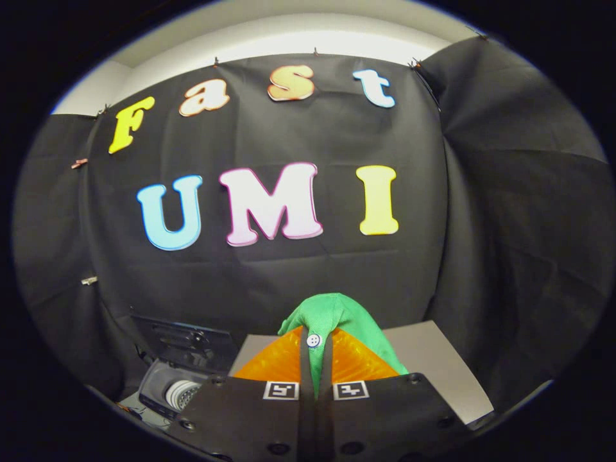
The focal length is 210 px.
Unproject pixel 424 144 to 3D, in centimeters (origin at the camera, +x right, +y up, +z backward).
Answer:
(49.8, 44.3, -73.8)

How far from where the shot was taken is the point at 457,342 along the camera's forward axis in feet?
2.21

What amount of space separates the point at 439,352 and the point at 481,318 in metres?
0.63

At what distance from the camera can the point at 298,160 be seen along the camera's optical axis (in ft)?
2.40

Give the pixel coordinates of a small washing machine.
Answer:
(174, 391)

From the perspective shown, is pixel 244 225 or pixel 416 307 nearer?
pixel 244 225

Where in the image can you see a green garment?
(339, 317)

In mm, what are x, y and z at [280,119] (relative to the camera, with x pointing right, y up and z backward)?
(-111, 495, -703)

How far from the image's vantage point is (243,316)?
779 mm

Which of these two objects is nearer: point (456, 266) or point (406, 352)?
point (406, 352)

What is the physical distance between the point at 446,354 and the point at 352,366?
0.31m

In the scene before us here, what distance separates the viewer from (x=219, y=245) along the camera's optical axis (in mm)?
738

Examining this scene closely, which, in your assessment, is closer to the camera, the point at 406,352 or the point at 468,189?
the point at 406,352

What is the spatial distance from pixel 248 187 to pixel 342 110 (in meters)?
0.52

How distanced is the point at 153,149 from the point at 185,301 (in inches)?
30.33

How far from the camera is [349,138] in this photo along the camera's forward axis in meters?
0.73

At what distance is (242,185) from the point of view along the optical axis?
28.44 inches

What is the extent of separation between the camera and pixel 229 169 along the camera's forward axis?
2.328 ft

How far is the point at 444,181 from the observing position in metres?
0.75
